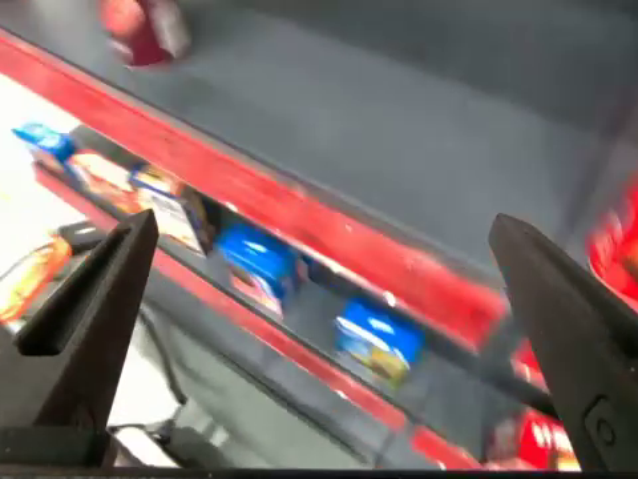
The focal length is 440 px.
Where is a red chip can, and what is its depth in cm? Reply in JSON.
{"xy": [145, 25], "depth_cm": 34.1}
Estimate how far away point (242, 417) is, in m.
1.122
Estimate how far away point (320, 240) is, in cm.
29.8
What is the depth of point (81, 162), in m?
0.761
